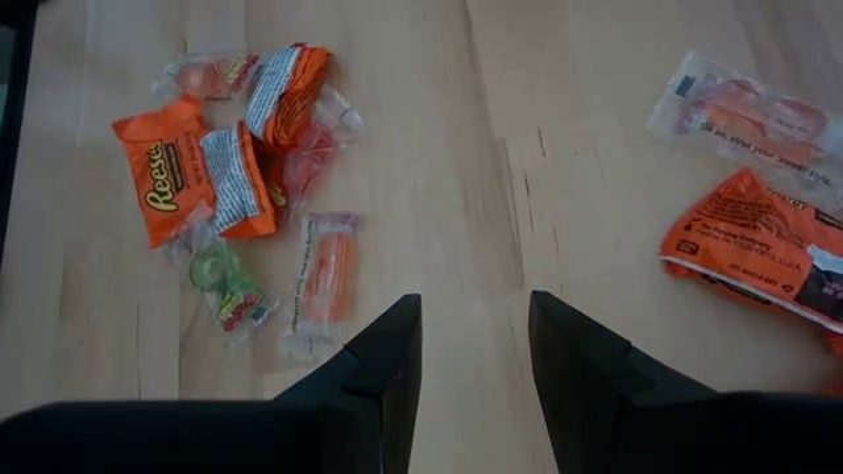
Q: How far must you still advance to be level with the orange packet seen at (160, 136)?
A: Close to 0.158 m.
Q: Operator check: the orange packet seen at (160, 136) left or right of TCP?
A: Looks like left.
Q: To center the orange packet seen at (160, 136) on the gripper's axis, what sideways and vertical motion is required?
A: You'd move 0.166 m to the left and 0.024 m up.
